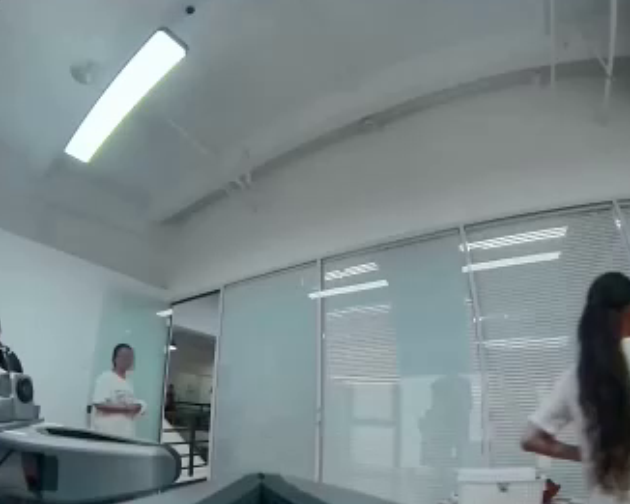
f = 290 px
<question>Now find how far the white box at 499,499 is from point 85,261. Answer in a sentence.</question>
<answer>The estimated distance from the white box at 499,499 to point 85,261 is 3.57 m.</answer>
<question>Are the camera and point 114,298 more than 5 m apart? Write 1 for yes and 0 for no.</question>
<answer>0</answer>
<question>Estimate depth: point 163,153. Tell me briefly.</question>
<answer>Looking through the camera, point 163,153 is about 2.73 m away.</answer>
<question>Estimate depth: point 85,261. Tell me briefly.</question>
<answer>The scene depth at point 85,261 is 2.45 m.</answer>
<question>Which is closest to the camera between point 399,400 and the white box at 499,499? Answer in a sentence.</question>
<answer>Between point 399,400 and the white box at 499,499, the one more in the foreground is the white box at 499,499.</answer>
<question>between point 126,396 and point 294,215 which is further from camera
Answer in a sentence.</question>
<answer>When point 126,396 and point 294,215 are compared by camera distance, the farther is point 294,215.</answer>
